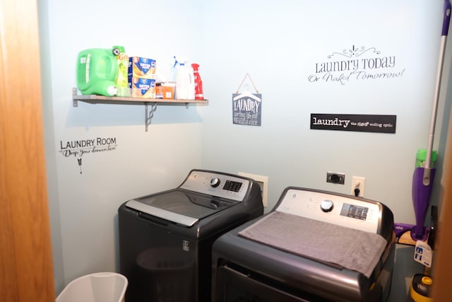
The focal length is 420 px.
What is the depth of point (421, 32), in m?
2.33
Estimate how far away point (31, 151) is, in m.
1.50
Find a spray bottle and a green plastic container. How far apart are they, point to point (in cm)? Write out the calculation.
Spray bottle: at (185, 83), depth ≈ 275.9 cm
Green plastic container: at (98, 71), depth ≈ 230.3 cm
Gap in the image plane ≈ 43.4 cm
Depth gap = 275.9 - 230.3 = 45.6 cm
Straight-line distance = √(gap in the image plane² + depth gap²) = √(43.4² + 45.6²) = 63.0 cm
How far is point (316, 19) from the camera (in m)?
2.64
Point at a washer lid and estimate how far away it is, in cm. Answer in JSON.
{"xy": [179, 206], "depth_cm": 252.4}
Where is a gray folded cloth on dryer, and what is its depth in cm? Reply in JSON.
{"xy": [319, 241], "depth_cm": 204.4}
